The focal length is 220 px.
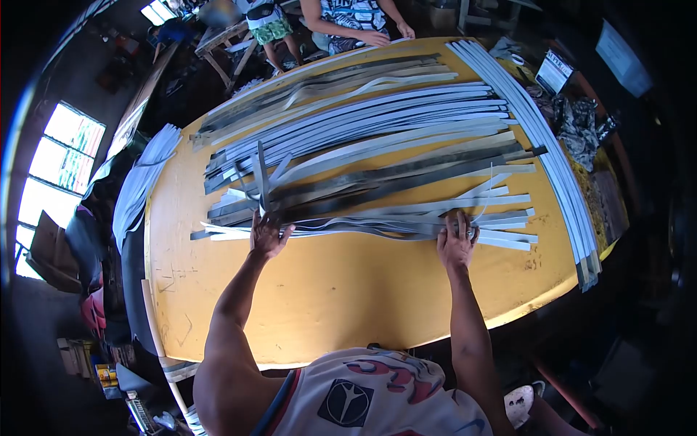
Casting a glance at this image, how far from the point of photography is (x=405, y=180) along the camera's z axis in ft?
2.020

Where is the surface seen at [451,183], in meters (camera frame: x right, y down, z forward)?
(0.312, -0.137, 0.588)

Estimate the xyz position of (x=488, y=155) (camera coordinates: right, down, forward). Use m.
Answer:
(0.462, -0.243, 0.582)

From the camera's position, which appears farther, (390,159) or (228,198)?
(228,198)

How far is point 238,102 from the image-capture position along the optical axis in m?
0.843

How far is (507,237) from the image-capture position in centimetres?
52.3

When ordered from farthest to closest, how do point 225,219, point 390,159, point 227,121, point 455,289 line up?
point 227,121
point 225,219
point 390,159
point 455,289

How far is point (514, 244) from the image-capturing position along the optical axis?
1.679 ft

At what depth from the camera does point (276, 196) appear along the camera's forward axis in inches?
27.61

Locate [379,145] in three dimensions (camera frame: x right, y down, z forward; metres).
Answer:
(0.105, -0.259, 0.639)

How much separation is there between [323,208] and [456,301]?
0.429 m

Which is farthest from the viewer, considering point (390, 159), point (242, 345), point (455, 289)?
point (390, 159)

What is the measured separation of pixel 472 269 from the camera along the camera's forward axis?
0.544 meters

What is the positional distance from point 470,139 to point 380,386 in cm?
71.4

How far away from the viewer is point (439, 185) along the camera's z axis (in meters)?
0.595

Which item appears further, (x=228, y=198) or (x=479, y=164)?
(x=228, y=198)

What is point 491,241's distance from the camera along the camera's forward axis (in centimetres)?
52.6

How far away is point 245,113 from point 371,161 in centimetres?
62.3

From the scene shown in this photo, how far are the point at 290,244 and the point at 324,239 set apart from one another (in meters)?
0.104

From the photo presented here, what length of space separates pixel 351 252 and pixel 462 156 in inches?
17.66

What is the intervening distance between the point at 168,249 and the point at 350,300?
82.8 cm

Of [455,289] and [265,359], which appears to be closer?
[455,289]

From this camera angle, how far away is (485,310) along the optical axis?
505 mm
